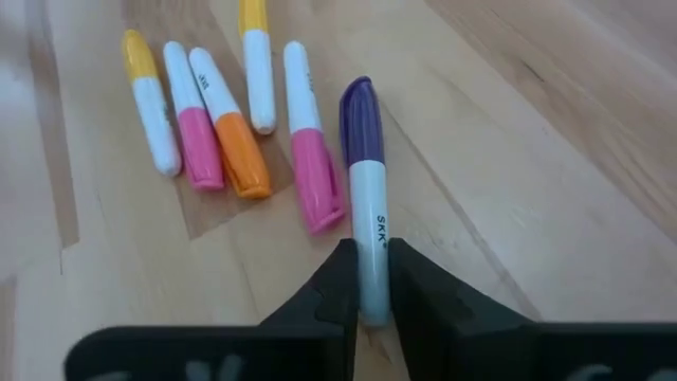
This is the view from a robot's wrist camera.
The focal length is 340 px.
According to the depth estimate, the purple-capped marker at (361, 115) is 5 inches from the camera.
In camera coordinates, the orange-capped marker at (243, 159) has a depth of 5 inches.
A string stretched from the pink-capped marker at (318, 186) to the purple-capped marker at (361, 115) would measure 1 inch.
